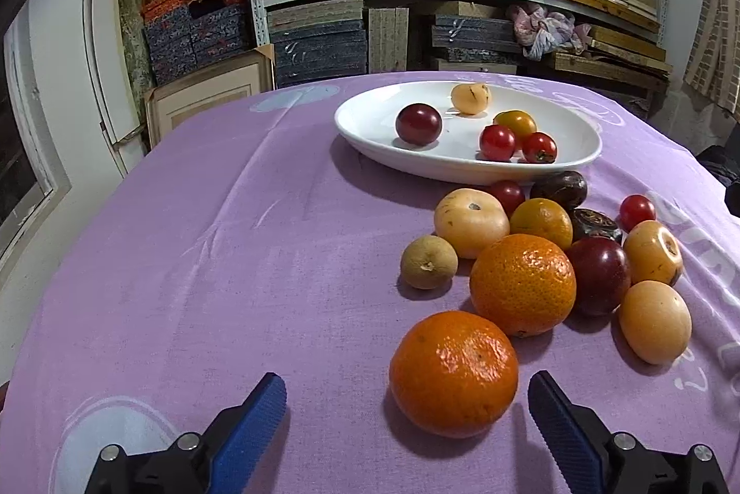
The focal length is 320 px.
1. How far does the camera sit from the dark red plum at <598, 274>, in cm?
13.3 cm
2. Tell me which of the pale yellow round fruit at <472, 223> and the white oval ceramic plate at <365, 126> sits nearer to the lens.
The pale yellow round fruit
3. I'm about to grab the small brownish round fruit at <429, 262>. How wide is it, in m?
0.029 m
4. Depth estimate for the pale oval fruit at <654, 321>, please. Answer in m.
0.120 m
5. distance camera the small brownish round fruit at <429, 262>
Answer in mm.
154 mm
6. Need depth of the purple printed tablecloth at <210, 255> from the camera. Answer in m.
0.198 m
